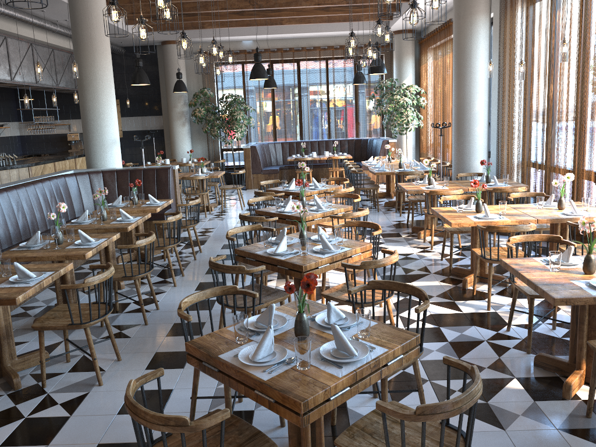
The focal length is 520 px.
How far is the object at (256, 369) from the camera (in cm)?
242.3
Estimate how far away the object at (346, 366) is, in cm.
241.9
